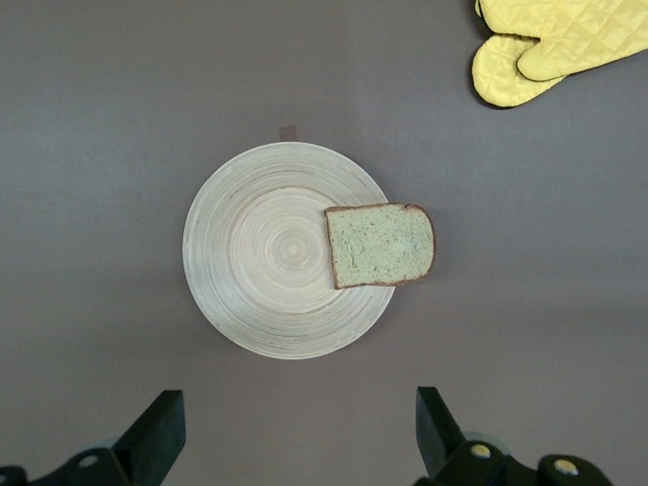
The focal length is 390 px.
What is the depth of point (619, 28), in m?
0.518
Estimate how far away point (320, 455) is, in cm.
61.9
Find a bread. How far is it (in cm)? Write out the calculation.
Position in the image: (383, 246)
Opposite edges: (330, 248), (434, 241)
Size in pixels = sqrt((434 - 330)**2 + (248 - 241)**2) = 104 px
Physical size ~ 13.9 cm
Depth = focal length * physical size / size in pixels = 390 * 13.9 / 104 = 52.1 cm
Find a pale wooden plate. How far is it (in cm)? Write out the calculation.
Position in the image: (263, 263)
Opposite edges: (276, 143), (296, 359)
Size in pixels = sqrt((296 - 276)**2 + (359 - 143)**2) = 217 px
Physical size ~ 30.5 cm
Depth = focal length * physical size / size in pixels = 390 * 30.5 / 217 = 54.8 cm
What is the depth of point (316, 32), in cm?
53.8
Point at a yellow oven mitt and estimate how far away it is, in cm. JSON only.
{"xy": [552, 46], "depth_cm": 51.9}
